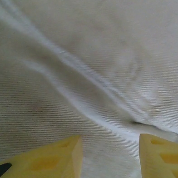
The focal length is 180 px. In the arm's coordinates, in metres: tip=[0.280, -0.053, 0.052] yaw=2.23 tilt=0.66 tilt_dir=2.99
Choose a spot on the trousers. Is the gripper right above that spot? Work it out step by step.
Trousers: at (96, 82)
Spot straight below the gripper: (83, 125)
Gap right in the image ≈ 0.010 m
Gap up in the image ≈ 0.030 m
Image right, in the arm's axes = (cos(yaw), sin(yaw)) = (cos(2.23), sin(2.23)) = (-0.612, 0.790)
Image up, in the arm's axes = (-sin(yaw), cos(yaw)) = (-0.790, -0.612)
Move = gap right × image right + gap up × image up = 0.010 × (-0.612, 0.790) + 0.030 × (-0.790, -0.612) = (-0.030, -0.010) m
Target = tip + move = (0.280, -0.053) + (-0.030, -0.010) = (0.250, -0.063) m
Distance to move = √((-0.030)² + (-0.010)²) = 0.032 m
Lined up (within 0.02 m)? 0.032 ≥ 0.02, so no
